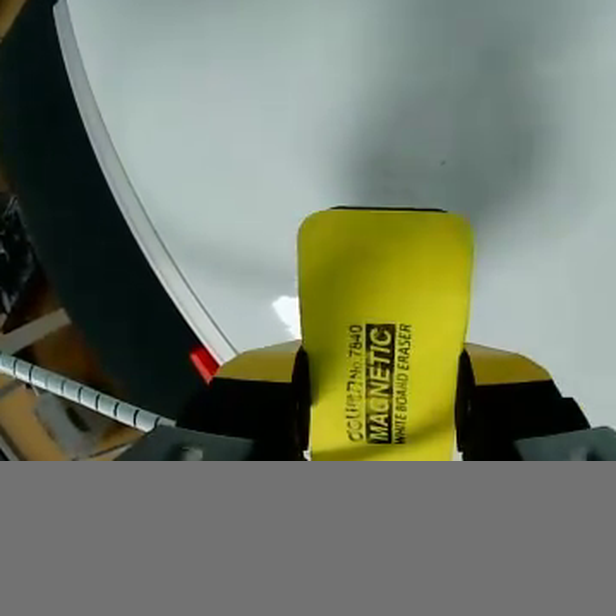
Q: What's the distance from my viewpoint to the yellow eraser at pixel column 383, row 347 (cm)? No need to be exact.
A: 9
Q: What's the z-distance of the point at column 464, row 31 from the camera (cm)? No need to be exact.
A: 15
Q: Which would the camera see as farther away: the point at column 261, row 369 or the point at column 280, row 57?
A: point at column 280, row 57
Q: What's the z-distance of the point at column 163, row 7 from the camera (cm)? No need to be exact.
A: 19
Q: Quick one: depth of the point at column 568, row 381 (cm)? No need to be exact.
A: 17
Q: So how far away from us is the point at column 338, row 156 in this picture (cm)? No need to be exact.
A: 18
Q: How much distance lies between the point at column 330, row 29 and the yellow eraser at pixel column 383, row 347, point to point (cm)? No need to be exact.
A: 16
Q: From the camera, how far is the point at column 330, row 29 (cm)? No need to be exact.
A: 17
